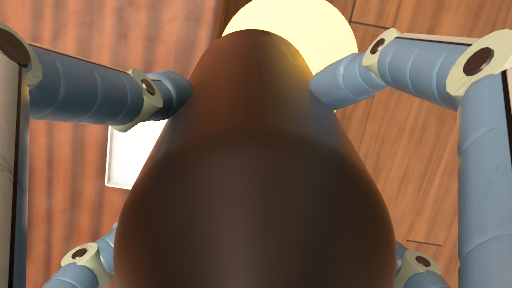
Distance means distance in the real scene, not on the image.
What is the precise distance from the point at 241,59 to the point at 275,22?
46.9 cm

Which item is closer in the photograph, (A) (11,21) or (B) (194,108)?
(B) (194,108)

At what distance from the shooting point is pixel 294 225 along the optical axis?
84mm

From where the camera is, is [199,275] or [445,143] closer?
[199,275]

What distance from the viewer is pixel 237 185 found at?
3.49 inches

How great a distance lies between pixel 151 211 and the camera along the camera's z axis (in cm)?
9.4

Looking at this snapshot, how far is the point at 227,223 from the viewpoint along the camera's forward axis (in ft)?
0.274

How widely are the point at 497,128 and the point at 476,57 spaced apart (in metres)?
0.019

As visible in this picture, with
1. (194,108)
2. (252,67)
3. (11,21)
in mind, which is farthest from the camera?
(11,21)

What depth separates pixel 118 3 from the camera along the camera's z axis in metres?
0.615

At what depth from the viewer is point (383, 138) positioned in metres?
1.595

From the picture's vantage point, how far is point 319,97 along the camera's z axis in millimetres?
150

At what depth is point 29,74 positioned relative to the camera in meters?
0.074

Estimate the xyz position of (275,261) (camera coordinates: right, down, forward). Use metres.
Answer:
(0.003, 0.020, 0.079)

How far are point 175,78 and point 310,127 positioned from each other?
55 mm

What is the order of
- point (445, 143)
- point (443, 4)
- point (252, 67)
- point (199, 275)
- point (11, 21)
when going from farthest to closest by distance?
1. point (445, 143)
2. point (443, 4)
3. point (11, 21)
4. point (252, 67)
5. point (199, 275)

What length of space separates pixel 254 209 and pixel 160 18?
58.3 centimetres

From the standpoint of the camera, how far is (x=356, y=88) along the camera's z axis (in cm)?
13.3

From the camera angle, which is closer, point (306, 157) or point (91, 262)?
point (306, 157)

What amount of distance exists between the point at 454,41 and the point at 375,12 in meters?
1.450

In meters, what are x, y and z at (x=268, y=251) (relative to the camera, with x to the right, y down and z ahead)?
(0.002, 0.019, 0.080)

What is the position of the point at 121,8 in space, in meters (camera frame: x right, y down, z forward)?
(-0.183, -0.184, 0.617)

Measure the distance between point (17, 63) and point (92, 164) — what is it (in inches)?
26.21
